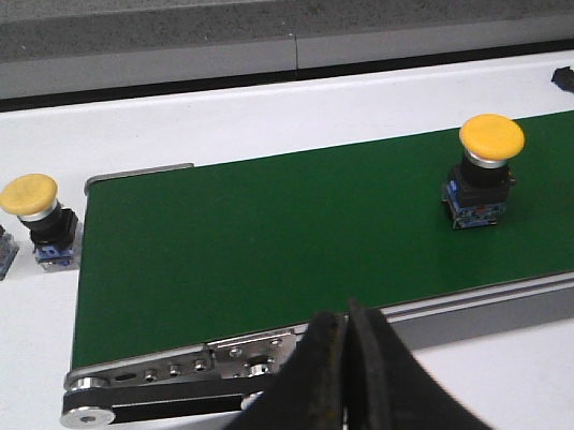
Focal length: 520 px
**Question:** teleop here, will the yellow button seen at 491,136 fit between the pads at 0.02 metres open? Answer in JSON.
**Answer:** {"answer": false}

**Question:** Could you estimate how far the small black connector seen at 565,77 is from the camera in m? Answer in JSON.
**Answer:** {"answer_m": 0.566}

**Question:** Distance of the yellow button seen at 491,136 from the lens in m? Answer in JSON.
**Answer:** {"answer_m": 0.314}

